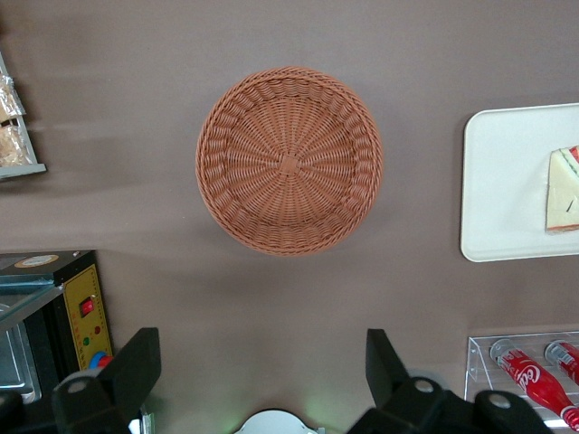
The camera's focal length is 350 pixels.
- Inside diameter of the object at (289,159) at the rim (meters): 0.274 m
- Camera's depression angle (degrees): 77°
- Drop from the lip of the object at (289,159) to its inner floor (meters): 0.046 m
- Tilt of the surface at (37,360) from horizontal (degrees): 3°
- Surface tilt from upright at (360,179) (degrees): 35°
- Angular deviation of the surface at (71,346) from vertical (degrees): 3°
